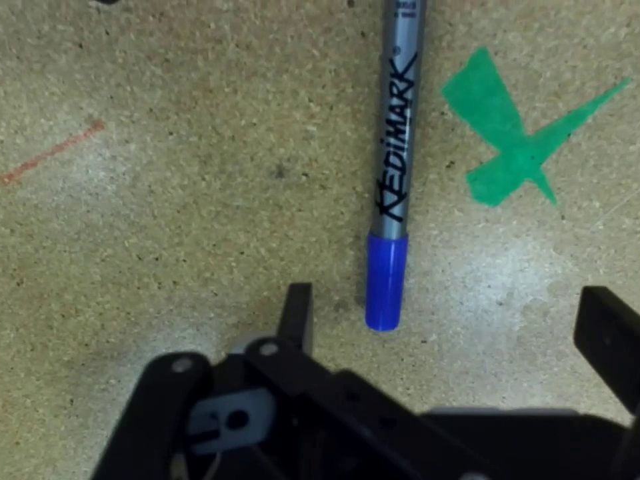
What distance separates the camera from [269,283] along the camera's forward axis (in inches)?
8.82

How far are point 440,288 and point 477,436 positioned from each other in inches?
5.49

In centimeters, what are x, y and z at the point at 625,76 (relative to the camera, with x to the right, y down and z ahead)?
(12.2, -6.6, 18.8)

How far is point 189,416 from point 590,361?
120 millimetres

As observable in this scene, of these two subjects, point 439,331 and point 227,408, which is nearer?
point 227,408

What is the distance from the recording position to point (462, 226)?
0.696 ft

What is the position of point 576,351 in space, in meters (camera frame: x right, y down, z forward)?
(0.129, 0.056, 0.238)

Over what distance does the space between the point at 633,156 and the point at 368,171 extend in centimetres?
11.4

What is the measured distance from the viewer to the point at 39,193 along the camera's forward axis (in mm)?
210

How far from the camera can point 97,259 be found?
22.1 cm

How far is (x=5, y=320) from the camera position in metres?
0.233

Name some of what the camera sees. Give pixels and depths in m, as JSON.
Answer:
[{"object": "slim marker pen", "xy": [395, 147], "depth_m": 0.184}]

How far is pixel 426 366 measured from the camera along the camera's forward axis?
241 millimetres

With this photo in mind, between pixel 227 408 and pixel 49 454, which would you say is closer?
pixel 227 408

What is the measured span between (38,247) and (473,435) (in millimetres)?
201

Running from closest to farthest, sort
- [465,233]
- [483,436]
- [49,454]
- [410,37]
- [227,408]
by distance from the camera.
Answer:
[483,436] → [227,408] → [410,37] → [465,233] → [49,454]

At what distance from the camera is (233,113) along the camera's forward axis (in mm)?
196

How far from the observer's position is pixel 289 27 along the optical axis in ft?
0.603
